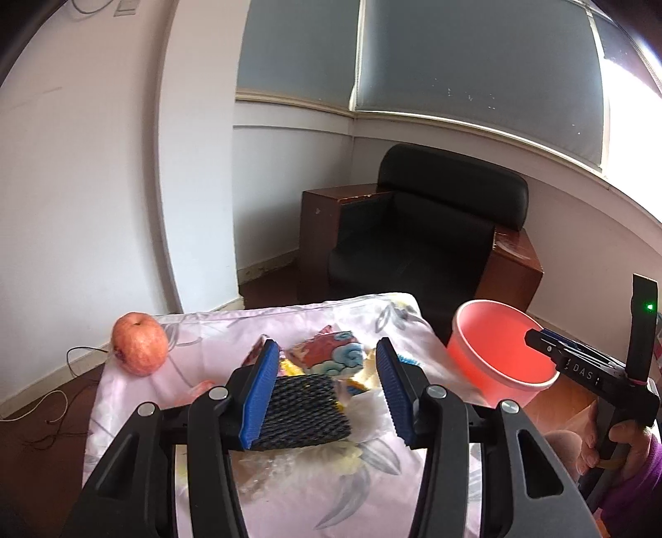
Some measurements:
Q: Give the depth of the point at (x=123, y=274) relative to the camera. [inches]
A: Its depth is about 29 in.
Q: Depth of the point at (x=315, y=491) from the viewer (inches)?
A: It's 7 in away.
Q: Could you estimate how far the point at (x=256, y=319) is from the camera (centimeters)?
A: The point at (x=256, y=319) sits about 38 cm away.
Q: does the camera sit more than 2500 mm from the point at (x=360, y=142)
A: no
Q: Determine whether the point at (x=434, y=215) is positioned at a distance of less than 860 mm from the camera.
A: no
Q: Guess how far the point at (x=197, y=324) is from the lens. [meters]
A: Looks like 0.35 m.
